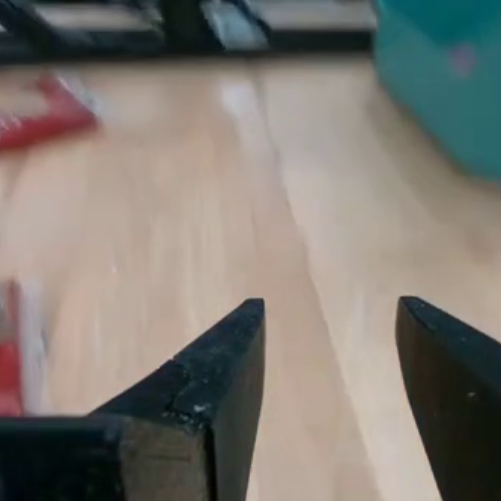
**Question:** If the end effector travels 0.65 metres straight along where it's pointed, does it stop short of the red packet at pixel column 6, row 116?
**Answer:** No.

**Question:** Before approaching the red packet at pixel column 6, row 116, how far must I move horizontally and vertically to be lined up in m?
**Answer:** 0.232 metres to the left / 0.007 metres up.

